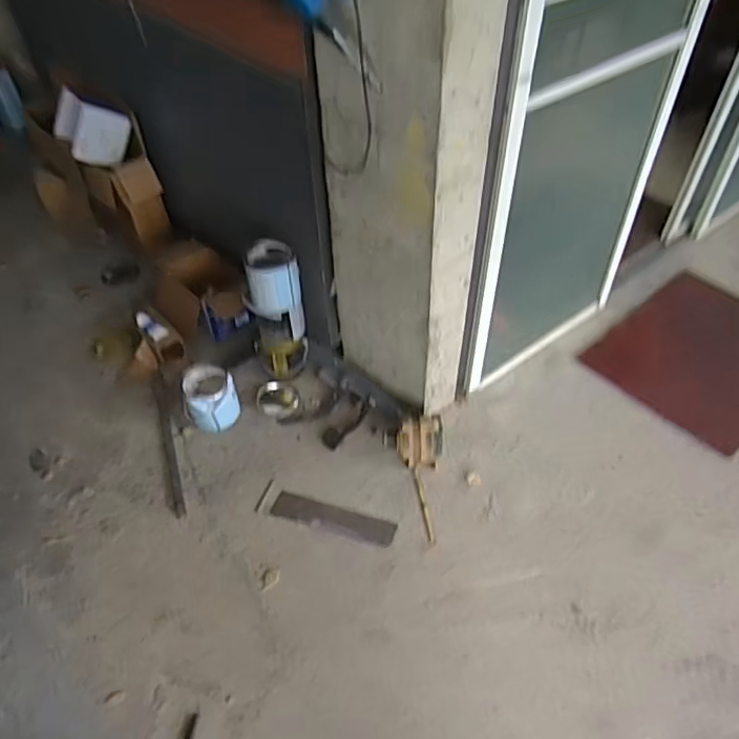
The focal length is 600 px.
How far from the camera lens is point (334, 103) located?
1.475m

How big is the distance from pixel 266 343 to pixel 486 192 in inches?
36.79

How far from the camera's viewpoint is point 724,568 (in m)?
1.694

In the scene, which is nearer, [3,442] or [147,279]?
[3,442]

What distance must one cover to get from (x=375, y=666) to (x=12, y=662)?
933 mm

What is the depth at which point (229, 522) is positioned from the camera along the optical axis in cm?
177.5

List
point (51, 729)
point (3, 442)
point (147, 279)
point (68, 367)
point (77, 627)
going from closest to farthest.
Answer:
point (51, 729) < point (77, 627) < point (3, 442) < point (68, 367) < point (147, 279)

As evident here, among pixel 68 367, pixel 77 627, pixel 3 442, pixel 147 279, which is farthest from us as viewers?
pixel 147 279

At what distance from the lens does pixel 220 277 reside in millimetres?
2450

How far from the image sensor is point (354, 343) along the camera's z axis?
2.091 m

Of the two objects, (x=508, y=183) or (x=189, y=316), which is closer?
(x=508, y=183)

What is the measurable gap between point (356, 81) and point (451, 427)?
3.678 ft

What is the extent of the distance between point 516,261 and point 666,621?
141.1 cm

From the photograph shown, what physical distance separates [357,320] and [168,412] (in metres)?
0.722

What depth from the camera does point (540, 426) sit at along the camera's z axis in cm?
202.9

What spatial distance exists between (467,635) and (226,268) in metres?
1.644

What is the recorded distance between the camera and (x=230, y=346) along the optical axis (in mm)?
2328

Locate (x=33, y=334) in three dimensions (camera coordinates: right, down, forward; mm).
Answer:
(-1303, -133, 2398)

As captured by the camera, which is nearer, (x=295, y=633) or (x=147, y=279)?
(x=295, y=633)

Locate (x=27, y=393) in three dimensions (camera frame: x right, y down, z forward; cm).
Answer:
(-122.4, 8.7, 220.9)

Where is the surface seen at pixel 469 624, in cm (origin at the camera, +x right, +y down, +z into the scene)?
(26.9, 68.3, 157.2)

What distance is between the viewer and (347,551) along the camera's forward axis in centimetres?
170.8

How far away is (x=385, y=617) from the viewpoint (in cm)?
157.3
